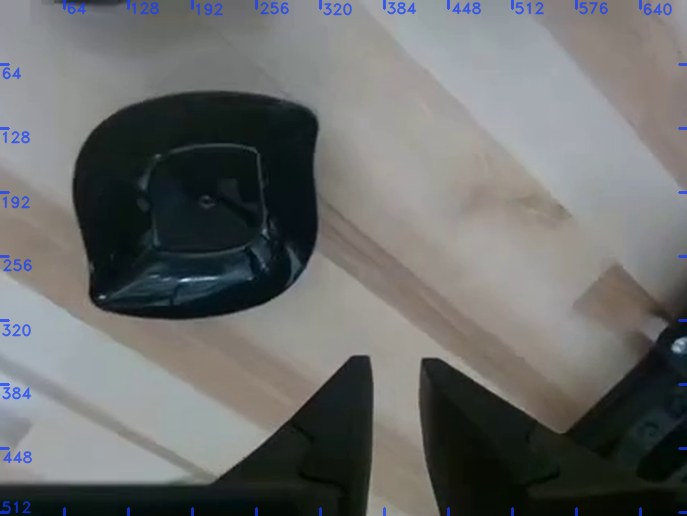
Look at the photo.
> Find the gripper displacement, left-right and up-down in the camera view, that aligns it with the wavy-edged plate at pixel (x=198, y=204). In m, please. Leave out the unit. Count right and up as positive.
-0.067, +0.016
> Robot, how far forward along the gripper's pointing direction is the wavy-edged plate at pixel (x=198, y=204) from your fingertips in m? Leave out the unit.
0.101
